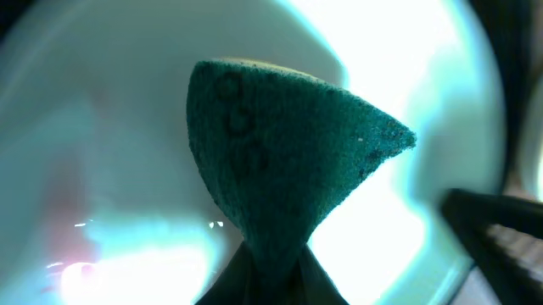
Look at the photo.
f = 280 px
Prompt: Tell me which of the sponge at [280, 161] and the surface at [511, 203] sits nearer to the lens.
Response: sponge at [280, 161]

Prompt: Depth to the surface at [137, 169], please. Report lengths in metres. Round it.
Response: 0.09

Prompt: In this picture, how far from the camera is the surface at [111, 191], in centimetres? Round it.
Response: 9

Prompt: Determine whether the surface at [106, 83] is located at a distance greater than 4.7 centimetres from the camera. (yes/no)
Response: yes

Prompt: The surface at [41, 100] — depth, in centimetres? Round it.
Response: 8

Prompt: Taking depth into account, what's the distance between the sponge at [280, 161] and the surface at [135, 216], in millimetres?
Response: 58

